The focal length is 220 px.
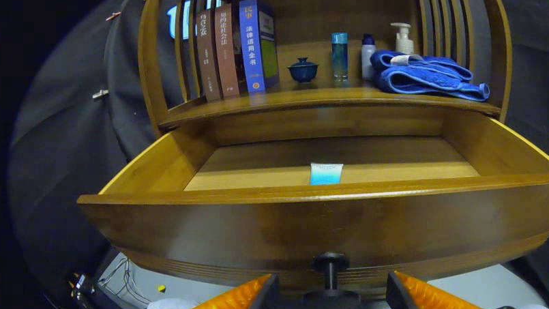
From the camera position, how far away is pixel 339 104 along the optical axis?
0.945 feet

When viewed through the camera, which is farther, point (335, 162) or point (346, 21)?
point (346, 21)

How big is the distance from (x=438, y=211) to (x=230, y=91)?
471 mm

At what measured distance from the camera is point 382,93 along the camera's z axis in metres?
0.296

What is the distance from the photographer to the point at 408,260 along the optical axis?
11.5 centimetres

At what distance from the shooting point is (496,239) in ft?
0.299

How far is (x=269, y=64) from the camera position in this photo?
1.640 ft

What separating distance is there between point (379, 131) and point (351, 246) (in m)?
0.350

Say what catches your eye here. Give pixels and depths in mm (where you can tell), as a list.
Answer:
- small blue lidded cup (303, 69): 501 mm
- white bottle (367, 56)
- drawer (329, 221): 110 mm
- dark knob (330, 267): 118 mm
- pump bottle (402, 38): 407 mm
- slim blue bottle (339, 56): 481 mm

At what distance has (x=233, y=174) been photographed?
380 mm

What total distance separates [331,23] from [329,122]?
351 millimetres

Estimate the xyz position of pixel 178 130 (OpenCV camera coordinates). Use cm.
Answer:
(-16.5, -5.1, 35.5)

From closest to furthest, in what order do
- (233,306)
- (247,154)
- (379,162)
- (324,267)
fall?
(233,306)
(324,267)
(379,162)
(247,154)

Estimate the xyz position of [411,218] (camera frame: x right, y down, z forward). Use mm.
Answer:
(73, 39, 99)

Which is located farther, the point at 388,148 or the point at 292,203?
the point at 388,148

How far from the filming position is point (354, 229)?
11.0 centimetres

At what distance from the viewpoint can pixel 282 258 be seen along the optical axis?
5.26 inches

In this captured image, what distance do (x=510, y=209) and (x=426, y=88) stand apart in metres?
0.259
